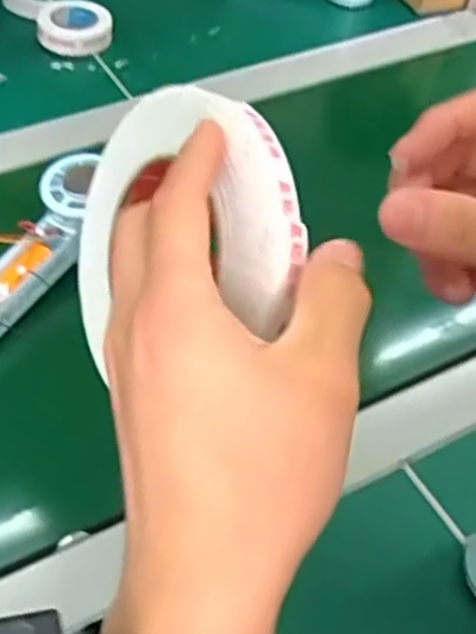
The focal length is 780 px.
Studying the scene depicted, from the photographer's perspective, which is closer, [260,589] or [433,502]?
[260,589]

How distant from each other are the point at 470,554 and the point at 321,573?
79mm

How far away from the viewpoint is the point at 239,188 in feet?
0.878

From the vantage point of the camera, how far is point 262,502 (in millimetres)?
216

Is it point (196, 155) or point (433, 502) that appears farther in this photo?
point (433, 502)

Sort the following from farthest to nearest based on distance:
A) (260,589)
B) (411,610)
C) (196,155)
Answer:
1. (411,610)
2. (196,155)
3. (260,589)

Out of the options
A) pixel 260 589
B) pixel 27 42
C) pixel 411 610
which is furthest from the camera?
pixel 27 42

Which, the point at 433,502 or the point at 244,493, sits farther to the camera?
the point at 433,502

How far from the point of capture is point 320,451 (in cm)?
21.8

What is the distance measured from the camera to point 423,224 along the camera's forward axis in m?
0.272

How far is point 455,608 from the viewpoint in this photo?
419 millimetres

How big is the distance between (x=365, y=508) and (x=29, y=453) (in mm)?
719

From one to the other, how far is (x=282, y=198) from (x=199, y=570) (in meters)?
0.123

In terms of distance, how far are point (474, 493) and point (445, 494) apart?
0.053ft

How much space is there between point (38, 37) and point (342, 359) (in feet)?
1.916

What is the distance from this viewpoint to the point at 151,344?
224 mm

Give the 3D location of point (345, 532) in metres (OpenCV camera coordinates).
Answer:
(0.061, 0.122, 0.444)

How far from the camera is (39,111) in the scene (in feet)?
2.195

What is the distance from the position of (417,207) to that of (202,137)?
7.8 centimetres

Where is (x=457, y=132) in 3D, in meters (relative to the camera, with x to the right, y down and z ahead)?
(0.077, -0.065, 0.279)

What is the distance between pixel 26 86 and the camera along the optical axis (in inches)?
26.67

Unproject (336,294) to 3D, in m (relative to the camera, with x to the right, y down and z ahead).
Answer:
(0.030, -0.007, 0.241)

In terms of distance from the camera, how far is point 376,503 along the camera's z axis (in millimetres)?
454
